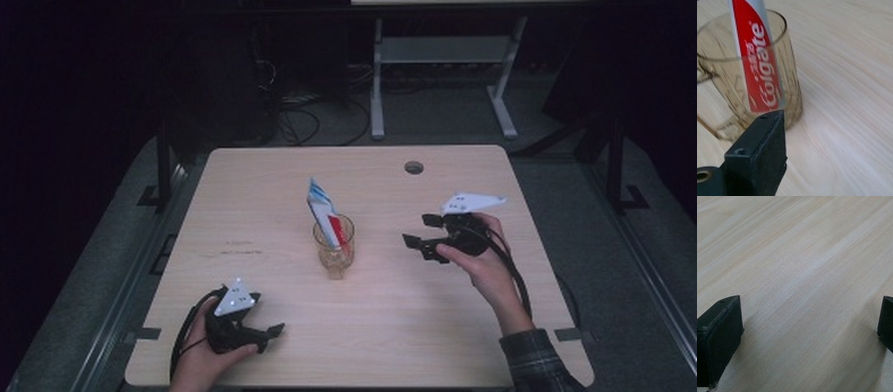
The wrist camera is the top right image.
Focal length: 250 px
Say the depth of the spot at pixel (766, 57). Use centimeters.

About 19.0 cm.

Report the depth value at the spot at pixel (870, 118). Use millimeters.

About 248 mm.

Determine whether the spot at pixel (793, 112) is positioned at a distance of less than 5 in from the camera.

No.

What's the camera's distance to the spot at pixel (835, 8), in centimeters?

About 41.9 cm.

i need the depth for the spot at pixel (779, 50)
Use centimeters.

About 19.6 cm.

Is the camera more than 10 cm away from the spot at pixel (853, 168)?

Yes.

